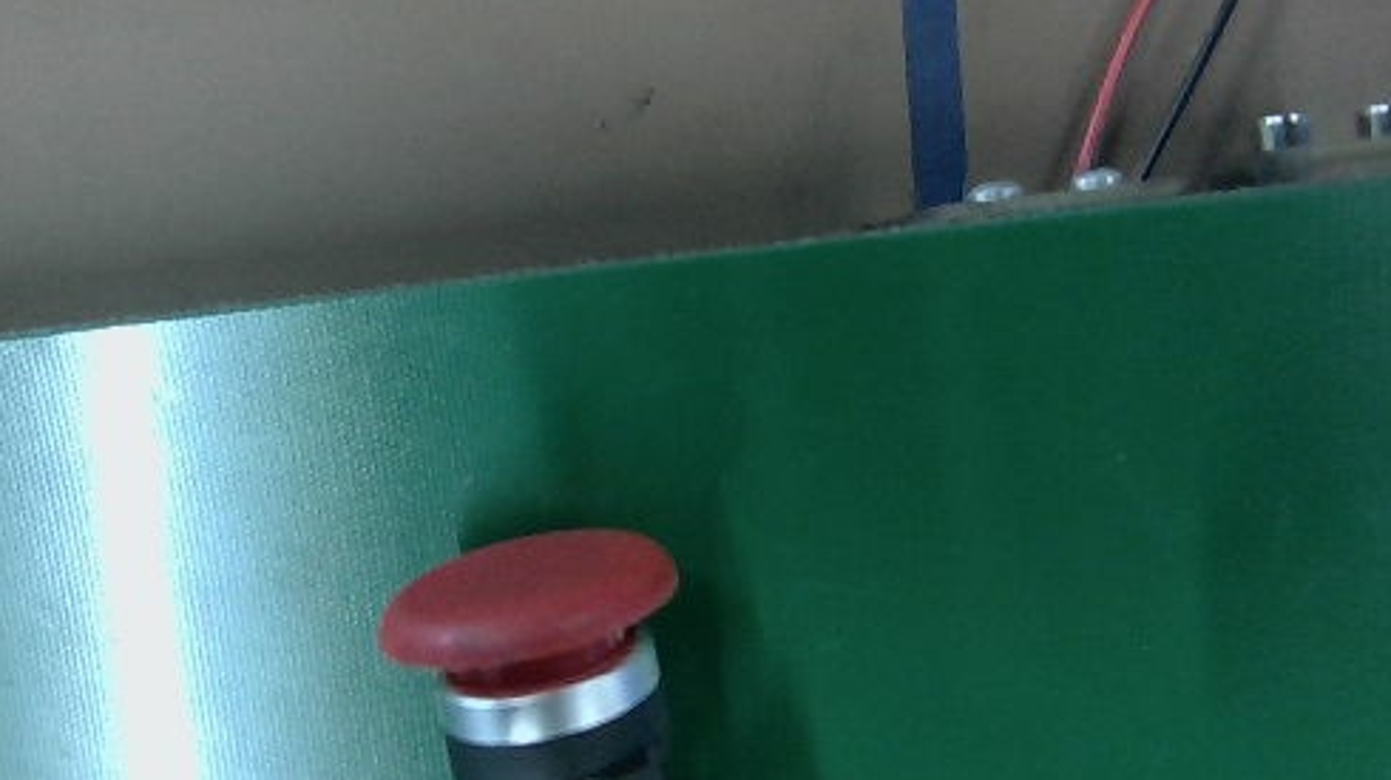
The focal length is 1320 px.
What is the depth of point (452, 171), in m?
0.26
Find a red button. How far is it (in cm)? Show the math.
Location: (535, 611)
Edge pixels: (380, 640), (674, 587)
Size in the image = √((674 - 380)² + (640 - 587)²) = 299 px
Real size ≈ 4.0 cm
Distance = focal length × real size / size in the image = 1320 × 4.0 / 299 = 17.7 cm
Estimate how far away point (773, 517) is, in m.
0.19
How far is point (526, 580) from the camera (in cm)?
17.8
